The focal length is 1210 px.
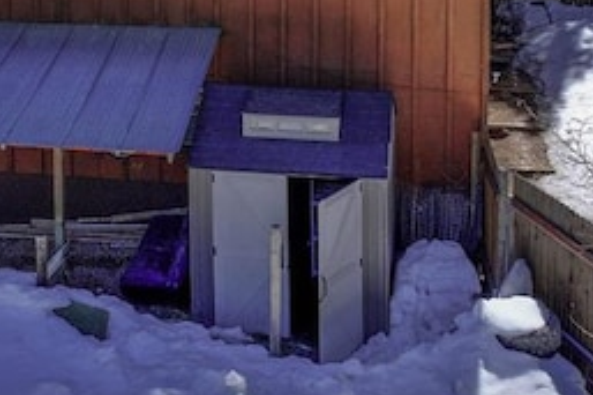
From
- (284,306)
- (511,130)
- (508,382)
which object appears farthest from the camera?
(511,130)

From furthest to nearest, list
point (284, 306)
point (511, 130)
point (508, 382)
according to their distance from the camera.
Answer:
point (511, 130), point (284, 306), point (508, 382)

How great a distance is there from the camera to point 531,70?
20.5 m

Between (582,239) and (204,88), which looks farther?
(204,88)

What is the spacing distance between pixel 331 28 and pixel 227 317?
3.64 meters

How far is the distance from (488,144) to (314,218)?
2244 mm

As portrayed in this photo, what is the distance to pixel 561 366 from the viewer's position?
11.0 meters

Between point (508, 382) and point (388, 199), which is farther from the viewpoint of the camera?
point (388, 199)

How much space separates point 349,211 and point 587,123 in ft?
23.6

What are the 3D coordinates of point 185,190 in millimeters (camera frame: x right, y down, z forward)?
(-1323, -80, 14484)

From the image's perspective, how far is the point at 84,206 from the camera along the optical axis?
14640 mm

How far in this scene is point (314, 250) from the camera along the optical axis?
43.8ft

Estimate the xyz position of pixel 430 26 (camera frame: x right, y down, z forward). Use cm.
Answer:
(152, -195, 1394)

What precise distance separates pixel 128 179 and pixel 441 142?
371 cm

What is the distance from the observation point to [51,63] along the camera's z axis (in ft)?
44.5

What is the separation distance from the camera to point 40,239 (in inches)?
475

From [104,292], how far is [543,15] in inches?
490

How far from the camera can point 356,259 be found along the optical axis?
12.5m

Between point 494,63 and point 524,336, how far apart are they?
34.2ft

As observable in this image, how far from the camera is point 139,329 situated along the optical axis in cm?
1150

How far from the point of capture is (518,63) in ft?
68.5

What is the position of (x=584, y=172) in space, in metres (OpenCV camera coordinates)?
(3.86, -0.37, 16.96)

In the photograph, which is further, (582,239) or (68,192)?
(68,192)
